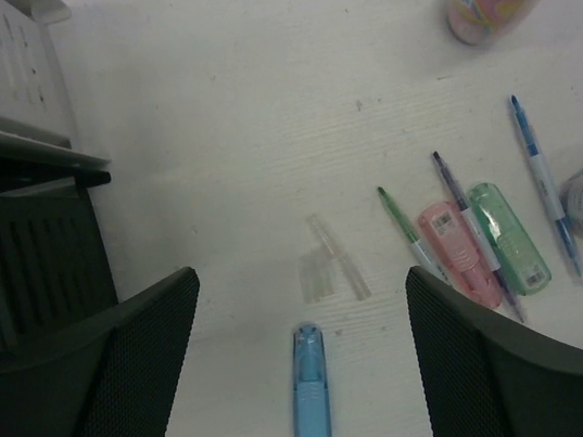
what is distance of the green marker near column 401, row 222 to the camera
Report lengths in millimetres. 294 millimetres.
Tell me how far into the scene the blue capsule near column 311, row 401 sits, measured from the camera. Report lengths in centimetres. 28.9 centimetres.
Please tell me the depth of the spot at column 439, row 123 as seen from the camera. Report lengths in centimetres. 29.4 centimetres.
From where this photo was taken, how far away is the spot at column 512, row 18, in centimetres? 25.1 centimetres.
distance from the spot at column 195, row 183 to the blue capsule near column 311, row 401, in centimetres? 17.1 centimetres.
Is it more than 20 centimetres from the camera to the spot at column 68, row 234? Yes.
